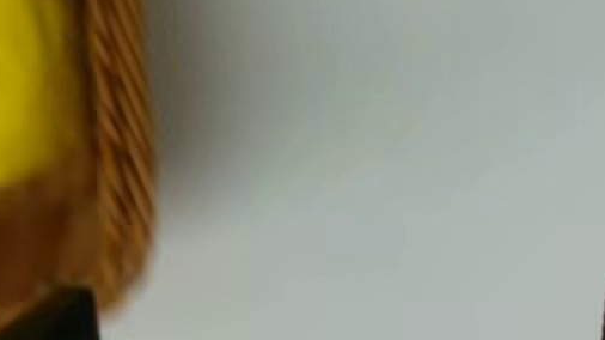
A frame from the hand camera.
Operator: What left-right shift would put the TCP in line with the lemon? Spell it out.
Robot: Left eleven centimetres
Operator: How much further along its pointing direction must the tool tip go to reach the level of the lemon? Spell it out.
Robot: Twelve centimetres
